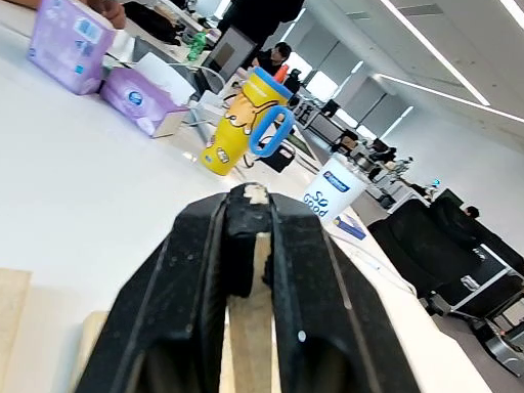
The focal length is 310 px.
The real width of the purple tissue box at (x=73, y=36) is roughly 11 cm.
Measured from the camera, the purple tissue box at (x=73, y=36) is 46 cm away.
